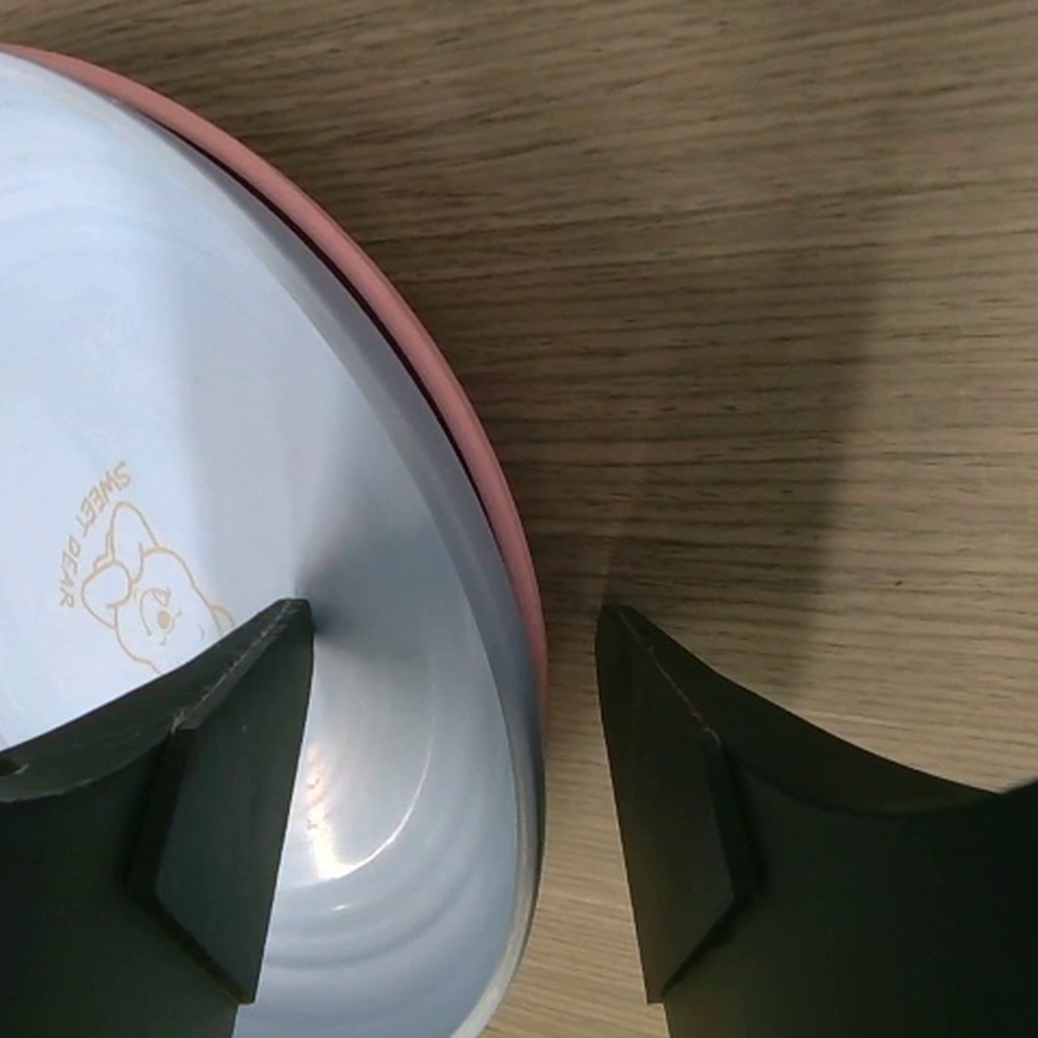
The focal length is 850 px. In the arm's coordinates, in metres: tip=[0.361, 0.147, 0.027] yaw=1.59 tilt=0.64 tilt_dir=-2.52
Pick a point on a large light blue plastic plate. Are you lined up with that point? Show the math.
Large light blue plastic plate: at (33, 390)
Where the gripper would land if lowered straight down: (450, 620)
Error right in the image ≈ -0.091 m
Error up in the image ≈ 0.033 m
Image right, in the arm's axes = (cos(yaw), sin(yaw)) = (cos(1.59), sin(1.59)) = (-0.019, 1.000)
Image up, in the arm's axes = (-sin(yaw), cos(yaw)) = (-1.000, -0.019)
Move = error right · image right + error up · image up = -0.091 · (-0.019, 1.000) + 0.033 · (-1.000, -0.019) = (-0.031, -0.092) m
Goal = tip + move = (0.361, 0.147) + (-0.031, -0.092) = (0.330, 0.055) m
Distance to move = √((-0.031)² + (-0.092)²) = 0.097 m
Lined up (within 0.02 m)? 0.097 ≥ 0.02, so no
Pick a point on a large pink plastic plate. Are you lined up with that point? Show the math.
Large pink plastic plate: at (496, 522)
Where the gripper would land if lowered straight down: (450, 620)
Error right in the image ≈ 0.014 m
Error up in the image ≈ 0.026 m
Image right, in the arm's axes = (cos(yaw), sin(yaw)) = (cos(1.59), sin(1.59)) = (-0.019, 1.000)
Image up, in the arm's axes = (-sin(yaw), cos(yaw)) = (-1.000, -0.019)
Move = error right · image right + error up · image up = 0.014 · (-0.019, 1.000) + 0.026 · (-1.000, -0.019) = (-0.026, 0.014) m
Goal = tip + move = (0.361, 0.147) + (-0.026, 0.014) = (0.335, 0.161) m
Distance to move = √((-0.026)² + 0.014²) = 0.030 m
Lined up (within 0.02 m)? 0.030 ≥ 0.02, so no
